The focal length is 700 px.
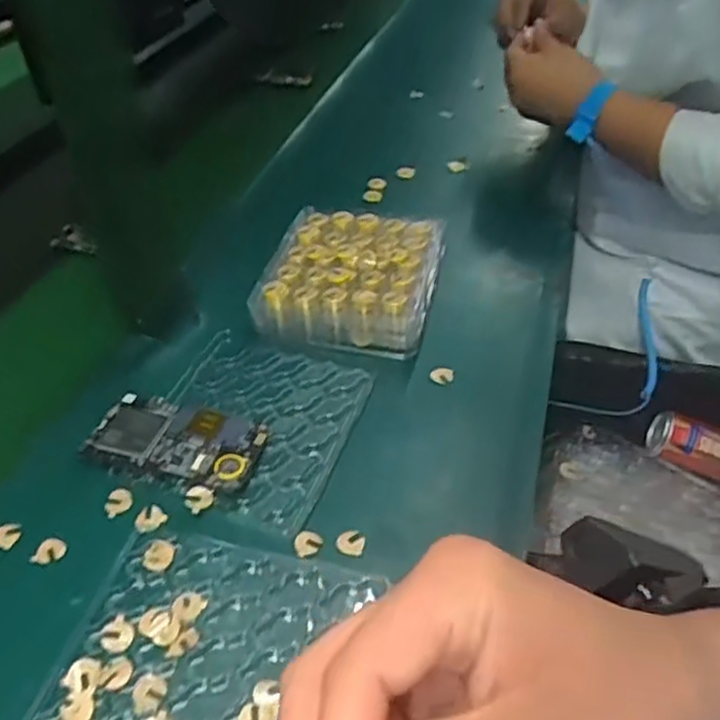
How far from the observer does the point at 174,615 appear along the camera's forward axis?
0.411 metres

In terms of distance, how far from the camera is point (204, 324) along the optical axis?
59.7 centimetres

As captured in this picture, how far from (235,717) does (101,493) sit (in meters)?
0.185

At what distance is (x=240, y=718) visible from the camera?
1.211 ft

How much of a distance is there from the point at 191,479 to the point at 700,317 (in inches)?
25.69

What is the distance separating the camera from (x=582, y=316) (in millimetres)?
826

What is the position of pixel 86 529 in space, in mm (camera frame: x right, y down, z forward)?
(-182, 113, 459)

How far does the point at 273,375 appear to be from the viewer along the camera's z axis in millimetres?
564

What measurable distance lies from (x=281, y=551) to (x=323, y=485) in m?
0.056

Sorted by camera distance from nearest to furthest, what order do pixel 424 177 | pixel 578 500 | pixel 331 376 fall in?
pixel 331 376 < pixel 578 500 < pixel 424 177

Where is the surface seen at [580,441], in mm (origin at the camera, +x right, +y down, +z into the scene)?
(262, 97, 840)

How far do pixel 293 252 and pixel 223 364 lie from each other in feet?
0.419

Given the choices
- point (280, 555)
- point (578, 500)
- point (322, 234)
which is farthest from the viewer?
point (578, 500)

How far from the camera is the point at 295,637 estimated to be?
0.400 m

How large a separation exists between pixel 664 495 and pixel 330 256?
17.44 inches

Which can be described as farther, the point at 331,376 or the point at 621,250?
the point at 621,250

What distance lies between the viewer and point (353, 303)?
1.885 feet

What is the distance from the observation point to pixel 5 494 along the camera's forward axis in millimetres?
479

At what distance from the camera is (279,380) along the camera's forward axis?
21.99 inches

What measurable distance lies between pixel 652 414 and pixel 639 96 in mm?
346

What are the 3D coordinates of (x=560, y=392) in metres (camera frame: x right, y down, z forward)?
(0.220, 0.036, 0.776)

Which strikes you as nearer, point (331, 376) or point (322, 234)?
point (331, 376)

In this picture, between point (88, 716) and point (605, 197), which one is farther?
point (605, 197)
